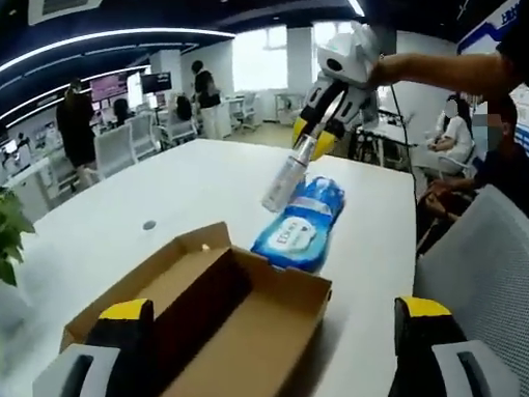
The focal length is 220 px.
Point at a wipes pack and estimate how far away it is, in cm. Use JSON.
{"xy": [294, 240], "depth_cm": 39.9}
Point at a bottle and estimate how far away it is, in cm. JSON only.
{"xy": [291, 173], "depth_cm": 30.3}
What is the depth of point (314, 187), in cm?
53.0
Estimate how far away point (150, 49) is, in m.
4.275
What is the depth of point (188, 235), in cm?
37.9
